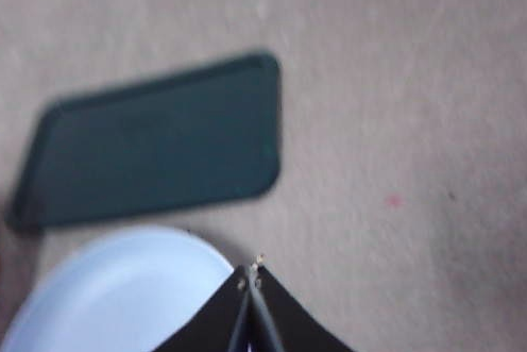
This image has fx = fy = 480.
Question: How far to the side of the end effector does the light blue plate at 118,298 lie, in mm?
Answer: From here, 104 mm left.

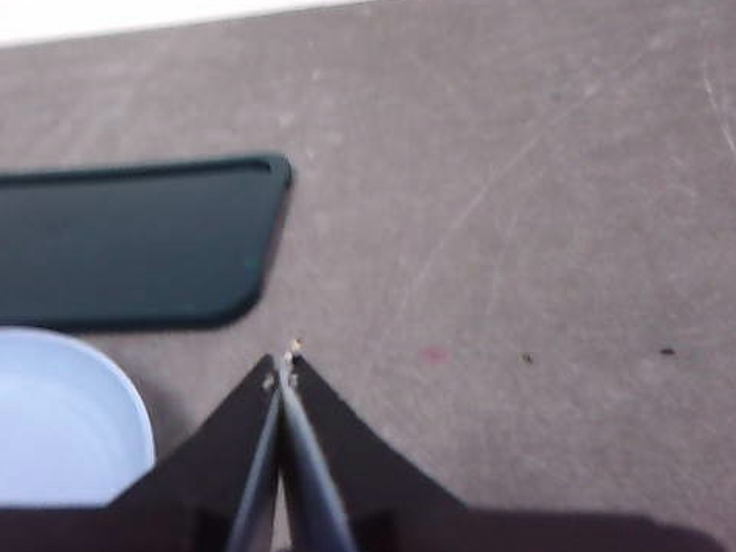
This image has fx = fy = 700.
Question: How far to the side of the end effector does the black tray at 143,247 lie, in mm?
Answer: From here, 78 mm left.

